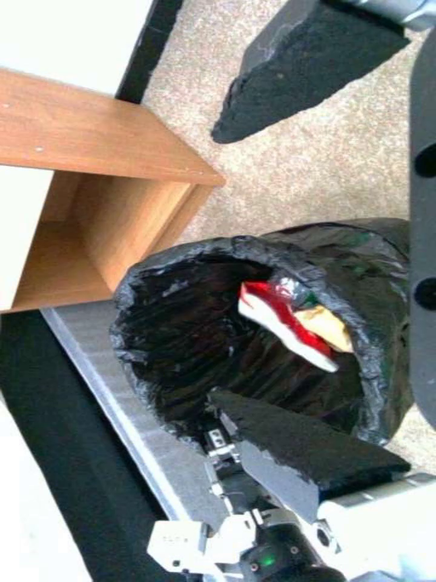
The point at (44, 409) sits 65 centimeters from the camera.
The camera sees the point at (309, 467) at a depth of 7 centimeters.
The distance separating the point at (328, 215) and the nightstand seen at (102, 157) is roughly 31 centimeters.
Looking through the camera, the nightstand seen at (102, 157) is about 50 centimeters away.
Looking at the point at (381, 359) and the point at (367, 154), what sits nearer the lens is the point at (381, 359).
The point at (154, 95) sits 70 centimeters from the camera.
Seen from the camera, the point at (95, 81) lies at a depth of 66 centimeters.
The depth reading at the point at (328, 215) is 51 centimeters.
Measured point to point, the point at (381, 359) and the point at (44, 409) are 61 centimeters apart.
